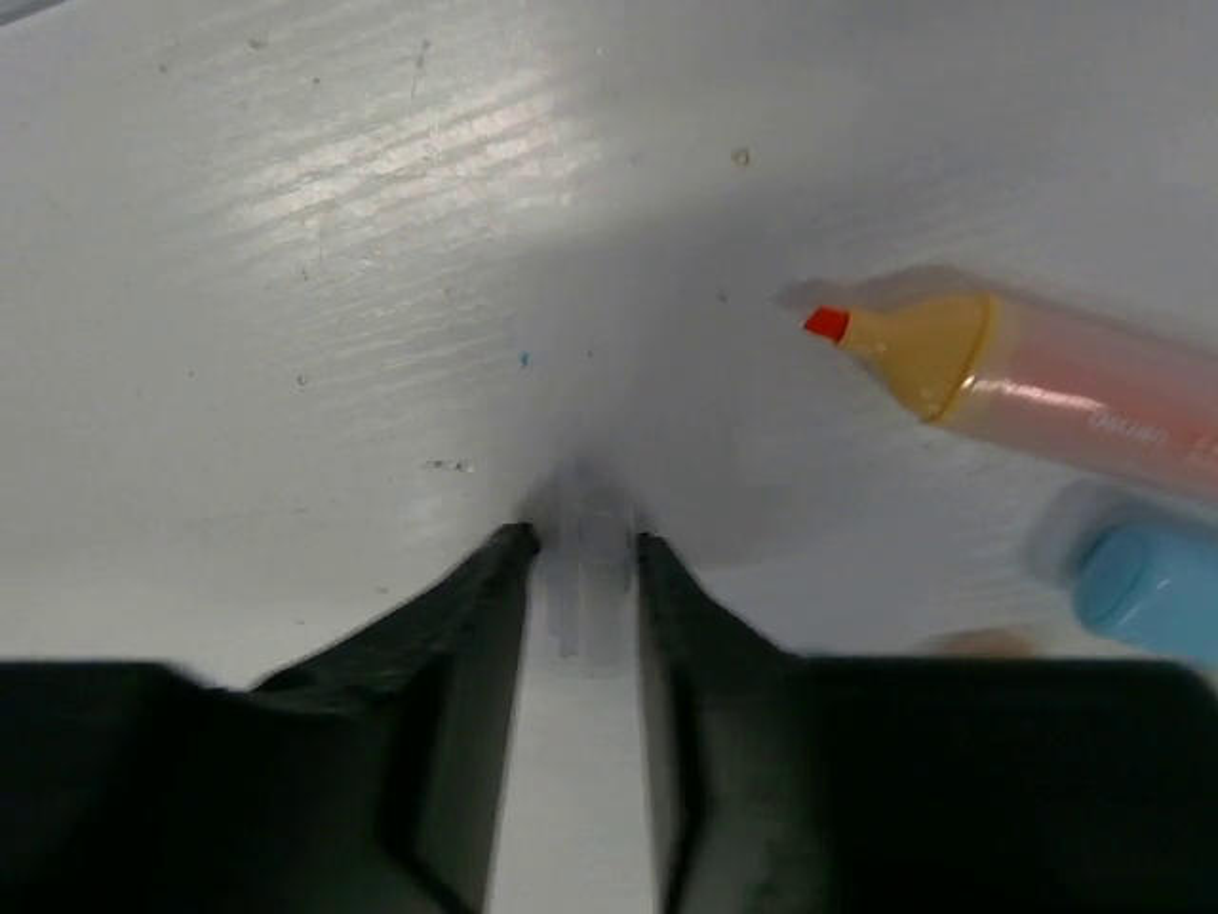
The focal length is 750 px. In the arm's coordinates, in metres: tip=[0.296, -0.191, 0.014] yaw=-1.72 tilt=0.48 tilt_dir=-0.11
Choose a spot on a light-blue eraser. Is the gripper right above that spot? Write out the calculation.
Light-blue eraser: pixel (1148, 576)
Where the gripper would land: (579, 539)
Gap right in the image ≈ 0.104 m
Gap up in the image ≈ 0.003 m
Image right, in the arm's axes = (cos(yaw), sin(yaw)) = (cos(-1.72), sin(-1.72)) = (-0.149, -0.989)
Image up, in the arm's axes = (-sin(yaw), cos(yaw)) = (0.989, -0.149)
Move = gap right · image right + gap up · image up = 0.104 · (-0.149, -0.989) + 0.003 · (0.989, -0.149) = (-0.013, -0.103) m
Goal = tip + move = (0.296, -0.191) + (-0.013, -0.103) = (0.283, -0.294) m
Distance to move = √((-0.013)² + (-0.103)²) = 0.104 m
Lined up (within 0.02 m)? 0.104 ≥ 0.02, so no
